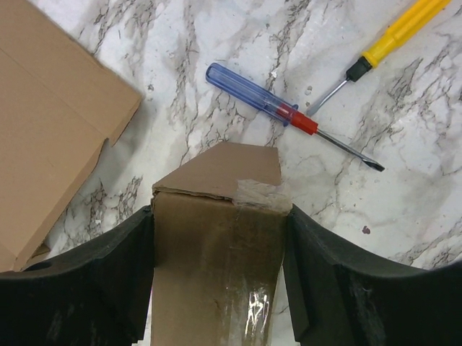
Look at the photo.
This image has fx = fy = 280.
Operator: If the picture were rotated 90 degrees clockwise, would the blue screwdriver at column 221, row 77 appear above or below the yellow screwdriver at column 413, row 21?
A. below
B. above
Robot: B
Operator: Suppose the picture is mirrored left-to-right. Is the yellow screwdriver at column 413, row 21 then to the right or left of the blue screwdriver at column 221, row 77?
A. right
B. left
Robot: B
